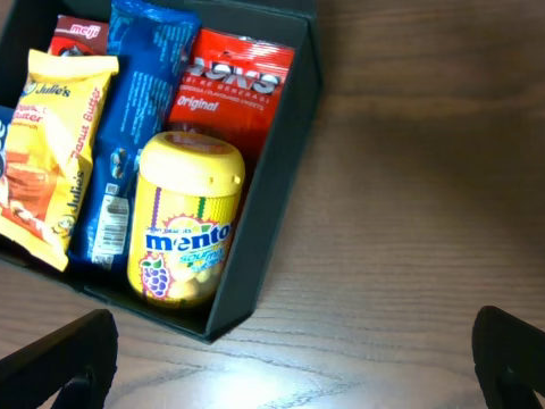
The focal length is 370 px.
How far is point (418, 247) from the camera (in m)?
0.250
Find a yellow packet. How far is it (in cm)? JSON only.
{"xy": [32, 216], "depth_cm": 20.5}
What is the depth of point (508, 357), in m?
0.077
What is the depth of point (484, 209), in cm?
24.7
